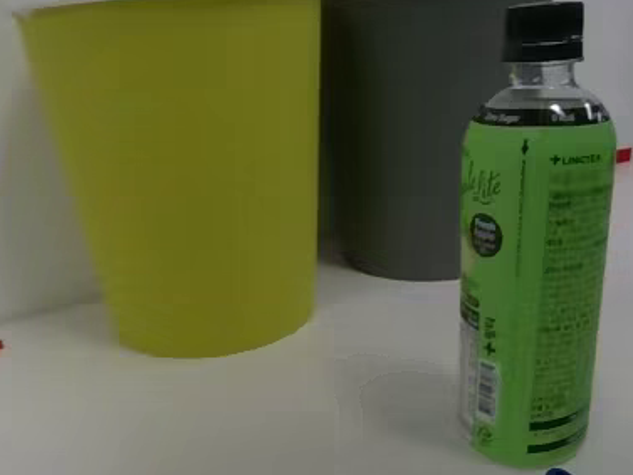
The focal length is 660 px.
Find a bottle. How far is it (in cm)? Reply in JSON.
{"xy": [538, 178], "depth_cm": 26.1}
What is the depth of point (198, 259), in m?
0.418
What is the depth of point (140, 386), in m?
0.425
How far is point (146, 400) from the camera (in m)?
0.409
